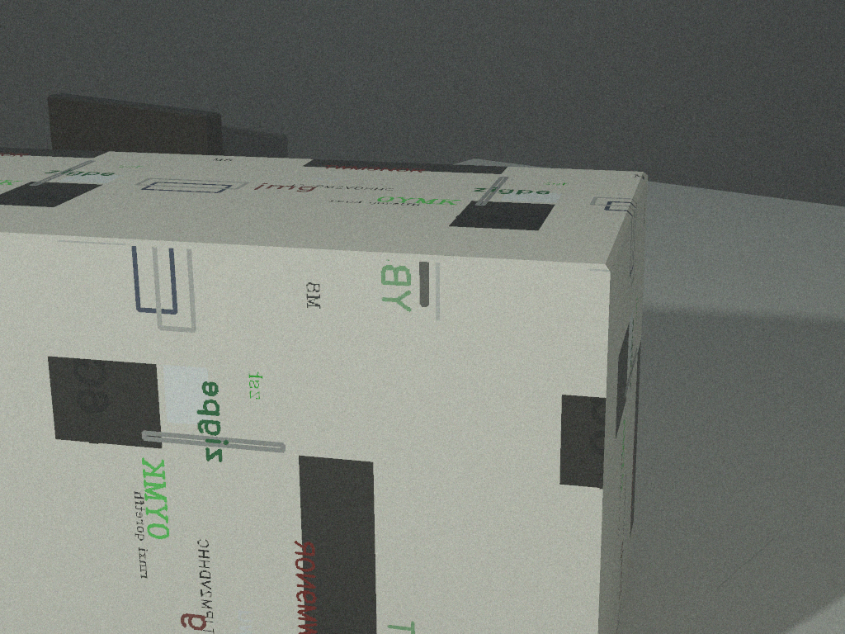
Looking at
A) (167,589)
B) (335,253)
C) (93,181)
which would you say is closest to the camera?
(335,253)

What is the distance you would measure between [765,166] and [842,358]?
2.608 meters

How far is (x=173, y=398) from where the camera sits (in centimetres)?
20.6

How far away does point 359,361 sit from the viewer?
197mm

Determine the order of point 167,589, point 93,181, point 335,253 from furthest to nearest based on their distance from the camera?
point 93,181 → point 167,589 → point 335,253

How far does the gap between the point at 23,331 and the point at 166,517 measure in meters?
0.036

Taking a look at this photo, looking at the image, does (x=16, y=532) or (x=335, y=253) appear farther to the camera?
(x=16, y=532)

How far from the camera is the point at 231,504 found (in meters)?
0.209

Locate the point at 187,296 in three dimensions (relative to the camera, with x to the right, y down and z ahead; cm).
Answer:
(-3.4, -0.3, 20.0)

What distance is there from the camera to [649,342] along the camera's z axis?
392 millimetres

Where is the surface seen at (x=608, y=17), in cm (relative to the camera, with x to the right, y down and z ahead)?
(38.6, -62.0, 284.2)

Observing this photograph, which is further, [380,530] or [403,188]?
[403,188]

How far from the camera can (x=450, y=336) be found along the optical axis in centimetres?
19.3

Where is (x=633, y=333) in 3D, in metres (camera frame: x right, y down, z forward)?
(0.036, 0.003, 0.234)

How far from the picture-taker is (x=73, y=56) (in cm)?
301.2

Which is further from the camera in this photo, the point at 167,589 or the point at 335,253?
the point at 167,589

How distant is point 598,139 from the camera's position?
9.580 ft

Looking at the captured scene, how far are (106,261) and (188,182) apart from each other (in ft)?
0.131

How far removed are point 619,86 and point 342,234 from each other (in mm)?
2753

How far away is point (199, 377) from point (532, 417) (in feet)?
0.164

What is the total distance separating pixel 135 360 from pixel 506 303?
0.189ft

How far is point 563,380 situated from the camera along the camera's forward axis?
19.1 cm

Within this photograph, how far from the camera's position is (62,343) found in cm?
20.8
